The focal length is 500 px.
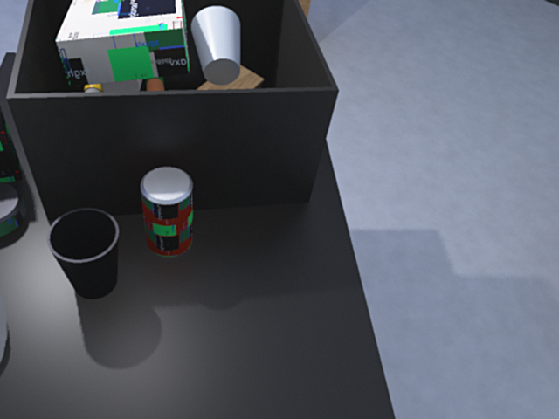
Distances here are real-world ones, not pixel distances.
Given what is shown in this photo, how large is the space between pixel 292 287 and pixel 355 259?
0.111m

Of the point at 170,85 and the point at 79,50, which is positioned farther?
the point at 170,85

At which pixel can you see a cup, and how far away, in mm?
(86, 243), 658 mm

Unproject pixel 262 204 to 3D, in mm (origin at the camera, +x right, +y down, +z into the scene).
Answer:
(-27, -8, 801)

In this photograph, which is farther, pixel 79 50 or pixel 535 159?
pixel 535 159

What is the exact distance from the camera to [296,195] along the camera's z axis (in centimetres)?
80.2

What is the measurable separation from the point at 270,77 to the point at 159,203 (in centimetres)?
44.8

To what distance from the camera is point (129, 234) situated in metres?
0.731

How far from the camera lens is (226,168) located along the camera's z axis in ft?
2.372

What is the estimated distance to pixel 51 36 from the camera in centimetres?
81.9

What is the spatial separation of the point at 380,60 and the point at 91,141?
1943 mm

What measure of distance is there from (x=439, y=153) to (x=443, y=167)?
0.077m

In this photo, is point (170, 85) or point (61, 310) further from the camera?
point (170, 85)

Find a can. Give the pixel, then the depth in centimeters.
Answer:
[168,210], 63.4 centimeters

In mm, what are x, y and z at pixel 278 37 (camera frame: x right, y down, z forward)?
(-3, -311, 910)

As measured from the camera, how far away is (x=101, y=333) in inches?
24.69

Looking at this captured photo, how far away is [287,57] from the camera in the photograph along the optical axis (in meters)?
0.858

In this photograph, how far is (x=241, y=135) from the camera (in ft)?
2.233

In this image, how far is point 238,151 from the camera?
70.2 cm
